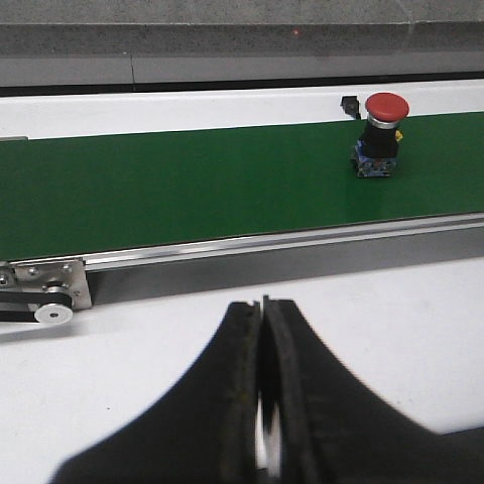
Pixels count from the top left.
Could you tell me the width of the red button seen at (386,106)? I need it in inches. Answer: Roughly 1.4 inches
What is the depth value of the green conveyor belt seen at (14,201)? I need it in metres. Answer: Roughly 0.419 metres
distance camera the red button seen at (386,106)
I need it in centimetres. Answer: Roughly 42.3 centimetres
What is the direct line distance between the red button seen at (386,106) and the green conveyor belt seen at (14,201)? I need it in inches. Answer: Roughly 12.8 inches
